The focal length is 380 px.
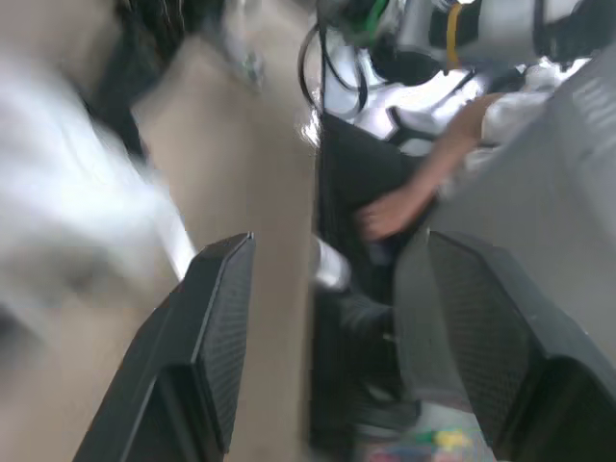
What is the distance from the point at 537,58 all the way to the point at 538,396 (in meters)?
0.334

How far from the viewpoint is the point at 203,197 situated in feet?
0.802

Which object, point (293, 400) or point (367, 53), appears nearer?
point (293, 400)

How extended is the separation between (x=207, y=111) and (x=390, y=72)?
7.64 inches

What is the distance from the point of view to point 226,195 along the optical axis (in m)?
0.260

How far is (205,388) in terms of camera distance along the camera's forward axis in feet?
0.200

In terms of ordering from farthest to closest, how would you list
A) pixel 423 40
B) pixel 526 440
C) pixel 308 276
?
pixel 423 40, pixel 308 276, pixel 526 440

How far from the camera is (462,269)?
0.084 metres

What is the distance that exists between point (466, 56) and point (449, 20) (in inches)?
1.34

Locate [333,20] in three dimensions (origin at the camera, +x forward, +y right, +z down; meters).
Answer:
(0.341, 0.021, -0.187)

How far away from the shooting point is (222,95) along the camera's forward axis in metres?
0.314

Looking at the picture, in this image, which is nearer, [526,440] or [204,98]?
[526,440]

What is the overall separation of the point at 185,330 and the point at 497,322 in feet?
0.185

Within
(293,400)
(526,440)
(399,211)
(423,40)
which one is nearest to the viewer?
(526,440)

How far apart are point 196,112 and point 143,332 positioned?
0.813ft

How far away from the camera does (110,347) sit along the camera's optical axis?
168 millimetres

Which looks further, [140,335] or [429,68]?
[429,68]

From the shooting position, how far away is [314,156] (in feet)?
1.150

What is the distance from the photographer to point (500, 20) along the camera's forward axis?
0.311 meters

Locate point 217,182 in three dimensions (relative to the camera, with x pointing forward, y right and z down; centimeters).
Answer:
(26.1, -6.5, -3.1)

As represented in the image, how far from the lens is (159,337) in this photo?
0.063 m

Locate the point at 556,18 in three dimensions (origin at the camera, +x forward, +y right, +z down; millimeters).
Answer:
(284, 186, -158)

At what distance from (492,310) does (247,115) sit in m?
0.286
